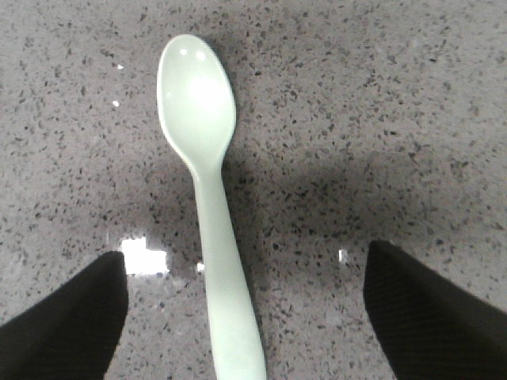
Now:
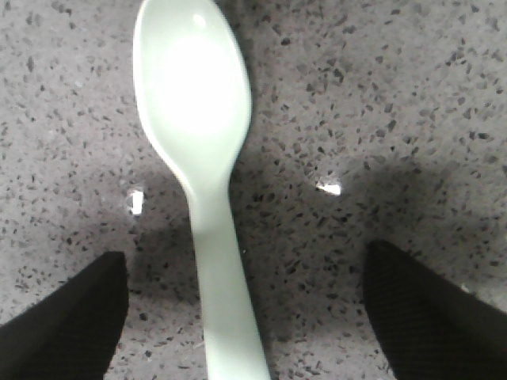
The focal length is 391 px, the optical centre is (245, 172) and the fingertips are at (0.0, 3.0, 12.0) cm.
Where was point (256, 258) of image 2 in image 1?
[242, 226]
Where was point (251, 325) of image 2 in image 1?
[241, 279]
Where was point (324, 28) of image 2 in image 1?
[282, 64]
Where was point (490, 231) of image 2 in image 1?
[405, 200]
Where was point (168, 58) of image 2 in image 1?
[180, 83]
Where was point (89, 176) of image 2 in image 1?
[121, 168]
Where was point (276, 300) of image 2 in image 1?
[258, 257]
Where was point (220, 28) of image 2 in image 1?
[214, 64]
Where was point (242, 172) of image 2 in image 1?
[231, 163]
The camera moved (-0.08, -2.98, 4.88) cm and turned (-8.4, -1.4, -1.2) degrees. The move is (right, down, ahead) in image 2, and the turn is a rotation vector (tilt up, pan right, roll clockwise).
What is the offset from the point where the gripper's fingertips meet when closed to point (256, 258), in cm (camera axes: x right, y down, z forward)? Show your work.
Same point in image 1: (242, 226)
Lens distortion: small
With the camera's turn undone = (242, 226) rotated by (8.4, 1.4, 1.2) degrees = (251, 168)
Disparity in y = 168 - 258 = -90 px
Pixels from centre = 168 - 172 = -4 px
Depth = (focal length × move down - pixels from centre × move ahead) / disparity = (391 × (-2.98) - (-4) × 4.88) / (-90) = (-1165.18 - (-19.52)) / (-90) = -1145.66 / (-90) = 12.7 cm
Right of the camera = (x - centre x) × depth / focal length = (256 - 245) × 12.7 / 391 = 0.4 cm
Down from the camera = (y - centre y) × depth / focal length = (258 - 172) × 12.7 / 391 = 2.8 cm
Offset = (right, down, depth) - fingertips = (0.4, 2.8, 12.7) - (0.0, 3.0, 12.0) = (0.4, -0.2, 0.7) cm
Would the fingertips close on that exact spot? maybe
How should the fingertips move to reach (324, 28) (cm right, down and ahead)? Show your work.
Same point in image 1: (282, 64)
Lens distortion: small
With the camera's turn undone = (282, 64) rotated by (8.4, 1.4, 1.2) degrees = (297, 0)
Disparity in y = 0 - 28 = -28 px
Pixels from centre = 0 - 172 = -172 px
Depth = (focal length × move down - pixels from centre × move ahead) / disparity = (391 × (-2.98) - (-172) × 4.88) / (-28) = (-1165.18 - (-839.36)) / (-28) = -325.82 / (-28) = 11.6 cm
Right of the camera = (x - centre x) × depth / focal length = (324 - 245) × 11.6 / 391 = 2.3 cm
Down from the camera = (y - centre y) × depth / focal length = (28 - 172) × 11.6 / 391 = -4.3 cm
Offset = (right, down, depth) - fingertips = (2.3, -4.3, 11.6) - (0.0, 3.0, 12.0) = (2.3, -7.3, -0.4) cm
Would the fingertips close on that exact spot? no
